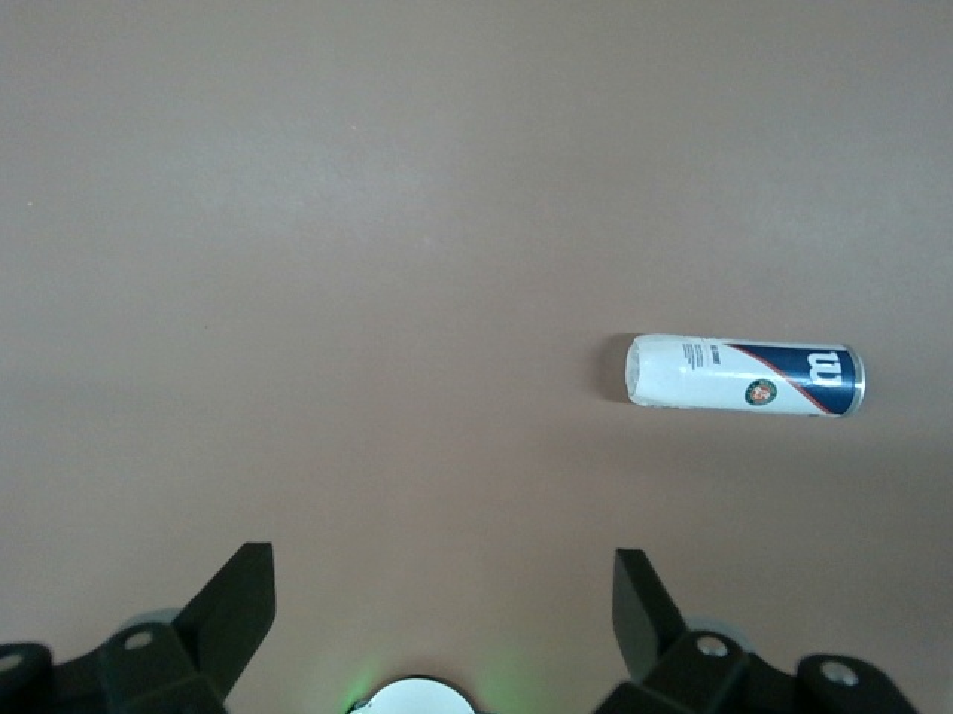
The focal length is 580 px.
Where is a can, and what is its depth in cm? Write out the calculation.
Location: (673, 371)
Endpoints: (625, 368), (863, 381)
Size in the image = sqrt((863 - 625)^2 + (381 - 368)^2) = 238 px
True size: about 22.3 cm
Distance from the camera = focal length * true size / size in the image = 580 * 22.3 / 238 = 54.3 cm
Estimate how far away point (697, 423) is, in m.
0.636
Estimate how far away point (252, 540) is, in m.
0.685
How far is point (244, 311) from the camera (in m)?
0.636
